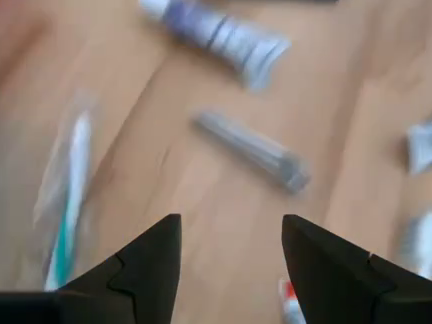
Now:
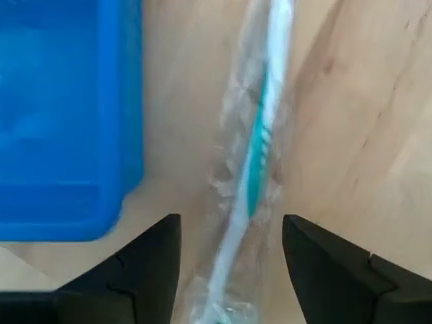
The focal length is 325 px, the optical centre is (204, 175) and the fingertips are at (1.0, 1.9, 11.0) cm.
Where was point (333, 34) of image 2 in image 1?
[114, 159]
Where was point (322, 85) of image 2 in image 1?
[107, 189]
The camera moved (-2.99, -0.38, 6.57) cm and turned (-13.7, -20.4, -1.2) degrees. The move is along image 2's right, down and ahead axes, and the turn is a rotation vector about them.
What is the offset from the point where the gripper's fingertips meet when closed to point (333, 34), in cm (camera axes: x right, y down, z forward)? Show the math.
In image 1: (114, 159)
Lens distortion: small
Without the rotation = (114, 159) rotated by (13.7, 20.4, 1.2) degrees = (232, 79)
Shift in x = 232 - 333 = -101 px
Pixels from centre = 232 - 204 = 28 px
Depth = (focal length * move right - pixels from centre * move ahead) / shift = (325 * (-2.99) - 28 * 6.57) / (-101) = (-971.75 - 183.96) / (-101) = -1155.71 / (-101) = 11.4 cm
Right of the camera = (x - centre x) * depth / focal length = (333 - 204) * 11.4 / 325 = 4.5 cm
Down from the camera = (y - centre y) * depth / focal length = (34 - 175) * 11.4 / 325 = -4.9 cm
From the fingertips = (right, down, depth) - fingertips = (4.5, -4.9, 11.4) - (1.0, 1.9, 11.0) = (3.5, -6.8, 0.4) cm
Would the fingertips close on that exact spot? no
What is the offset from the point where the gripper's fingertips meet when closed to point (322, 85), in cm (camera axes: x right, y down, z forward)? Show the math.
In image 1: (107, 189)
Lens distortion: small
Without the rotation = (107, 189) rotated by (13.7, 20.4, 1.2) degrees = (226, 110)
Shift in x = 226 - 322 = -96 px
Pixels from centre = 226 - 204 = 22 px
Depth = (focal length * move right - pixels from centre * move ahead) / shift = (325 * (-2.99) - 22 * 6.57) / (-96) = (-971.75 - 144.54) / (-96) = -1116.29 / (-96) = 11.6 cm
Right of the camera = (x - centre x) * depth / focal length = (322 - 204) * 11.6 / 325 = 4.2 cm
Down from the camera = (y - centre y) * depth / focal length = (85 - 175) * 11.6 / 325 = -3.2 cm
From the fingertips = (right, down, depth) - fingertips = (4.2, -3.2, 11.6) - (1.0, 1.9, 11.0) = (3.2, -5.1, 0.6) cm
Would the fingertips close on that exact spot? no
